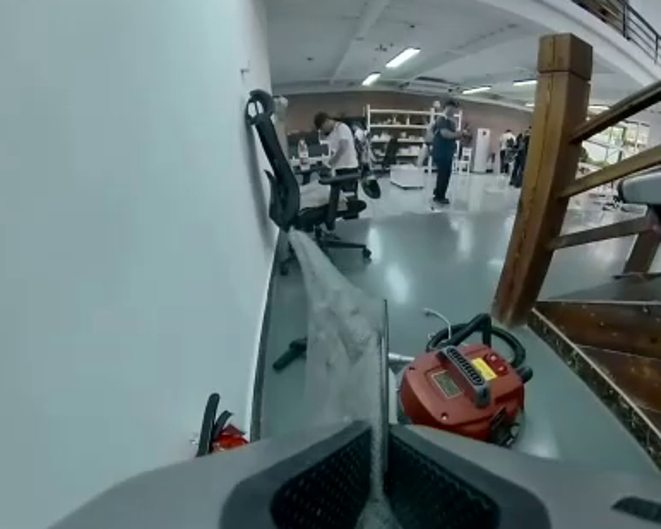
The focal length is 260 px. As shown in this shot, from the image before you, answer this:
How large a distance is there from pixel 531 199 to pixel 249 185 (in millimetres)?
1406

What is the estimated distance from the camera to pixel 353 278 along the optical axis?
1.716 metres

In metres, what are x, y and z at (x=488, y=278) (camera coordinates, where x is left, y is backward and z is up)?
(-1.094, -1.581, -0.073)

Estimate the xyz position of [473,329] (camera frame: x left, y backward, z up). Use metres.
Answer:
(-0.503, -0.800, -0.225)

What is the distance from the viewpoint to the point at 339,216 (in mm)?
1714

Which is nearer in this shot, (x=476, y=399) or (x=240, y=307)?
(x=476, y=399)

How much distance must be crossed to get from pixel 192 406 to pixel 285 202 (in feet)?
4.272

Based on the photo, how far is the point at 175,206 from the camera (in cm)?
60.2

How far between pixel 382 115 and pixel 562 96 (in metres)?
5.766

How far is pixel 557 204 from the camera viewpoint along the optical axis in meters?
0.797

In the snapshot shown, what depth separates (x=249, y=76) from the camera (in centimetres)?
159.1

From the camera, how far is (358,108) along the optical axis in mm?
5739

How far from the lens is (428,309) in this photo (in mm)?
1334

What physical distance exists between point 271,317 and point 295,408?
0.621 meters

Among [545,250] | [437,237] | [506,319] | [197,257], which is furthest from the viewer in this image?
[437,237]

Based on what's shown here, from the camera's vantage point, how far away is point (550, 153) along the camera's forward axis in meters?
0.737

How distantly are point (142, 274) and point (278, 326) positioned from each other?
3.146 ft

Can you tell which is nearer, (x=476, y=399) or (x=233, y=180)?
(x=476, y=399)

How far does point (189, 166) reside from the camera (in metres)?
0.691

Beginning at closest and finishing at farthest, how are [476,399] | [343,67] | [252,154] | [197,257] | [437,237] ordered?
[476,399]
[197,257]
[252,154]
[437,237]
[343,67]

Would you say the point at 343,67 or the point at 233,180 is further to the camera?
the point at 343,67

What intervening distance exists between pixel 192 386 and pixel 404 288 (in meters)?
1.294

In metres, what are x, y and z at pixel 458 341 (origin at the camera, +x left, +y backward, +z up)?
(-0.439, -0.793, -0.263)
